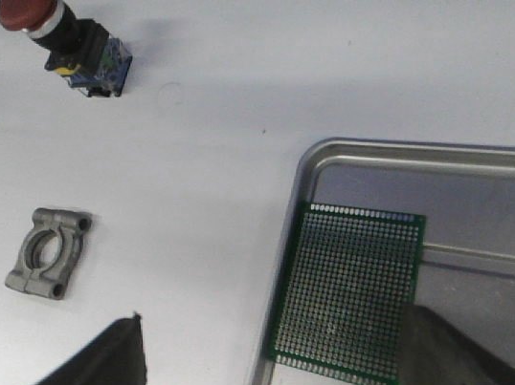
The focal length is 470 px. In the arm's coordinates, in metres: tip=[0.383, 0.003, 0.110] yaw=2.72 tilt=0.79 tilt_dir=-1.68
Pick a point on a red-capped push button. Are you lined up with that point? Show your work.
Red-capped push button: at (17, 14)
Spot straight below the gripper: (344, 373)
Error right in the picture ≈ -0.153 m
Error up in the picture ≈ 0.190 m
Picture right, in the arm's axes = (cos(yaw), sin(yaw)) = (cos(2.72), sin(2.72)) = (-0.912, 0.409)
Picture up, in the arm's axes = (-sin(yaw), cos(yaw)) = (-0.409, -0.912)
Move = error right × picture right + error up × picture up = -0.153 × (-0.912, 0.409) + 0.190 × (-0.409, -0.912) = (0.062, -0.236) m
Goal = tip + move = (0.383, 0.003) + (0.062, -0.236) = (0.445, -0.233) m
Distance to move = √(0.062² + (-0.236)²) = 0.244 m
Lined up (within 0.02 m)? 0.244 ≥ 0.02, so no
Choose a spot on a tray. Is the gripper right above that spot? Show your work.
Tray: at (496, 204)
Spot straight below the gripper: (344, 373)
Error right in the picture ≈ 0.073 m
Error up in the picture ≈ 0.069 m
Picture right, in the arm's axes = (cos(yaw), sin(yaw)) = (cos(2.72), sin(2.72)) = (-0.912, 0.409)
Picture up, in the arm's axes = (-sin(yaw), cos(yaw)) = (-0.409, -0.912)
Move = error right × picture right + error up × picture up = 0.073 × (-0.912, 0.409) + 0.069 × (-0.409, -0.912) = (-0.095, -0.033) m
Goal = tip + move = (0.383, 0.003) + (-0.095, -0.033) = (0.288, -0.030) m
Distance to move = √((-0.095)² + (-0.033)²) = 0.101 m
Lined up (within 0.02 m)? 0.101 ≥ 0.02, so no
